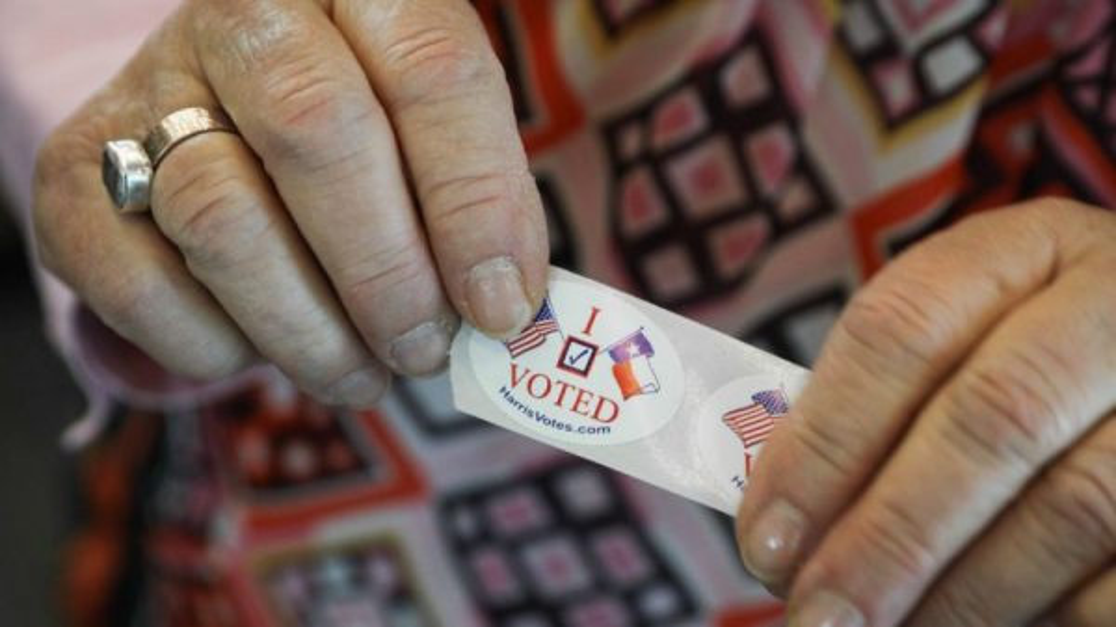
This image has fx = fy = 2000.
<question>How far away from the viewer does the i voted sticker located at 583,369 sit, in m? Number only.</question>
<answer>0.373</answer>
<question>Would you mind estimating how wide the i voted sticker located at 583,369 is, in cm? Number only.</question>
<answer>4.0</answer>
